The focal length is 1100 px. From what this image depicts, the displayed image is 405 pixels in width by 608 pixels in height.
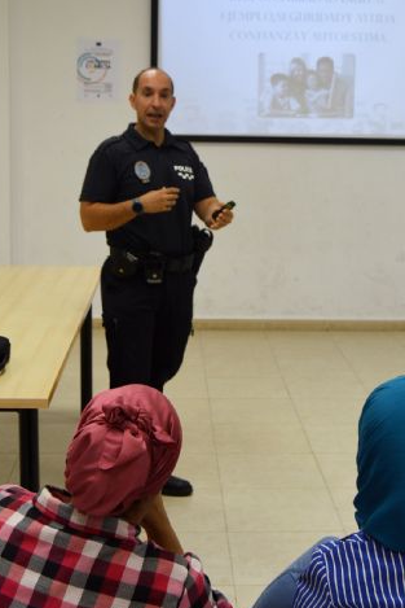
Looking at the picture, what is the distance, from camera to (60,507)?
187cm

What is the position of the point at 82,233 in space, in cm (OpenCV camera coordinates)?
(-76, -44, 696)

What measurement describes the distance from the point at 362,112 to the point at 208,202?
303 centimetres

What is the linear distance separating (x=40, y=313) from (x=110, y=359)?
0.35 meters

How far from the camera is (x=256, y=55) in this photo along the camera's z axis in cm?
681

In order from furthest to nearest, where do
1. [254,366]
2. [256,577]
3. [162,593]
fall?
[254,366] → [256,577] → [162,593]

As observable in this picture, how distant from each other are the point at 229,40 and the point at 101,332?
199 cm

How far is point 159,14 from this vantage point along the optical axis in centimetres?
672

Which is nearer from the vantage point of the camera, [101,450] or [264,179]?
[101,450]

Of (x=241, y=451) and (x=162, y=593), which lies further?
(x=241, y=451)

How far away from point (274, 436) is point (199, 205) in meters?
1.30

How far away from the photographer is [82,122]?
6.84 metres

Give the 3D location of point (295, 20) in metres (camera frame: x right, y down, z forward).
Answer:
(0.57, -1.74, 6.78)

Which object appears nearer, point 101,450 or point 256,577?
point 101,450

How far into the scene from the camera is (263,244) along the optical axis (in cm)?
706

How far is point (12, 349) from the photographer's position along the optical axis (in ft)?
11.0

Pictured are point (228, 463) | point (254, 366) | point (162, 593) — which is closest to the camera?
point (162, 593)

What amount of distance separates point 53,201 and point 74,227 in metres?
0.21

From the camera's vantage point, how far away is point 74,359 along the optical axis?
20.4 ft

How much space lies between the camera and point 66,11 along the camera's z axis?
6720mm

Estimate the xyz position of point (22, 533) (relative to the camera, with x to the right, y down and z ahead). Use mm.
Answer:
(-307, 391, 1866)

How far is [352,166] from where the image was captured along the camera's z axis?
22.9ft

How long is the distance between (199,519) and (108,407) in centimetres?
211
